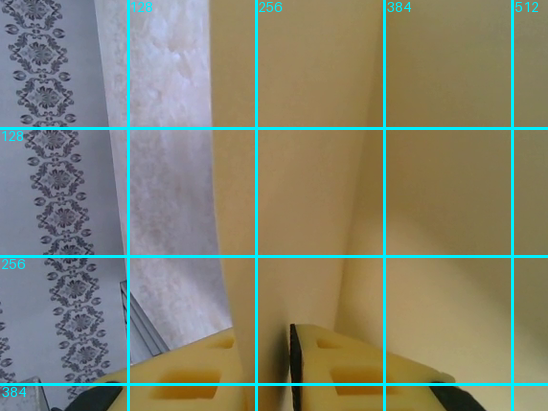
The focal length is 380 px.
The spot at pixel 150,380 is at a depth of 6.6cm.
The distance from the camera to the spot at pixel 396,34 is 11.6cm.
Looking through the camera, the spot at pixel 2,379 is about 56.4cm away.
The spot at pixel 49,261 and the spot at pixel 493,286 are 62.2cm apart.
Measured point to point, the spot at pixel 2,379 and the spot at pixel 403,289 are 66.6cm apart.
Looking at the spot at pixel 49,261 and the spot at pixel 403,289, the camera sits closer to the spot at pixel 403,289.
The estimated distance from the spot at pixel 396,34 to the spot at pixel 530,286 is 8.2cm.
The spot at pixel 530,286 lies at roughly 9.7cm from the camera.
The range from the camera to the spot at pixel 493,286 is 10.6cm.
